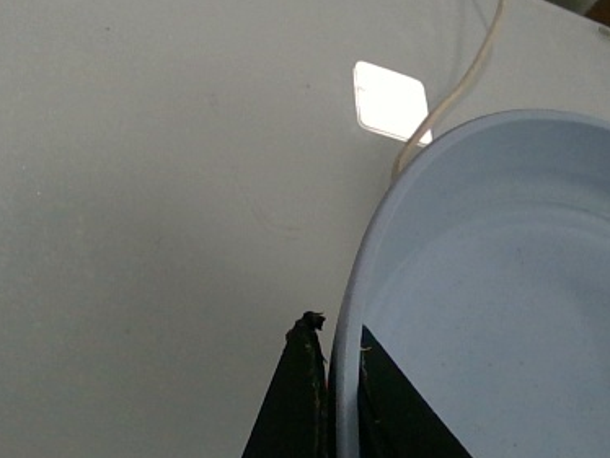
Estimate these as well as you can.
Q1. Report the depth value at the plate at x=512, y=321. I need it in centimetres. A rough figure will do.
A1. 15

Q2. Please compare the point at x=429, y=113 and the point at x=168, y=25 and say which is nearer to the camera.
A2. point at x=168, y=25

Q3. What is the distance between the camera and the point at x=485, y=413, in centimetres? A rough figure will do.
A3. 13

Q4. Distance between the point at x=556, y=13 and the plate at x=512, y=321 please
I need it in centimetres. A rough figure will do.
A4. 74

